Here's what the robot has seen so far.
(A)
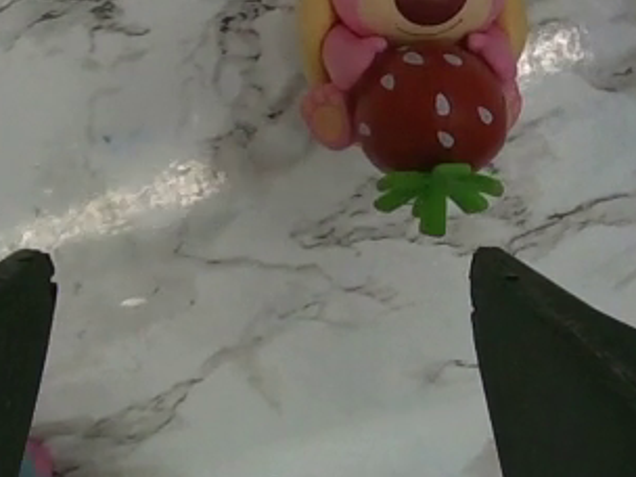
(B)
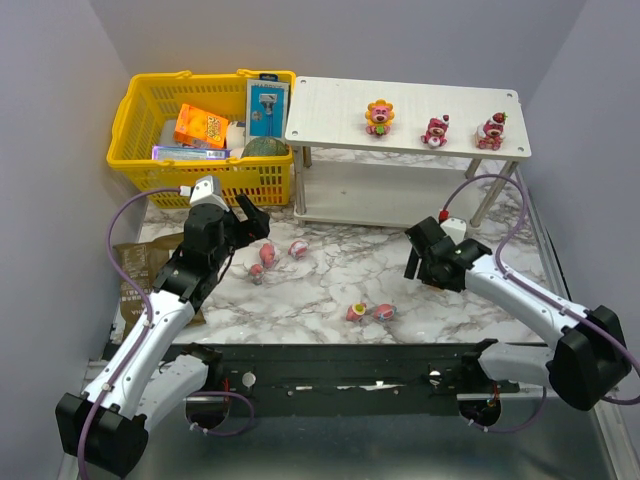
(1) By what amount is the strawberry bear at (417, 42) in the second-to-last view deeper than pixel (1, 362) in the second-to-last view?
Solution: 0.045 metres
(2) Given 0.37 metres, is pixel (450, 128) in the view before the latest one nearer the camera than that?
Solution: yes
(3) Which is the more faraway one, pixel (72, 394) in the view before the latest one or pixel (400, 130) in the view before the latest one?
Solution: pixel (72, 394) in the view before the latest one
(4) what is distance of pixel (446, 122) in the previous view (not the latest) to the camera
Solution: 0.155 metres
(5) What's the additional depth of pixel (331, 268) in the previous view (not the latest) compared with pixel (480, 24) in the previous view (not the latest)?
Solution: 0.060 metres
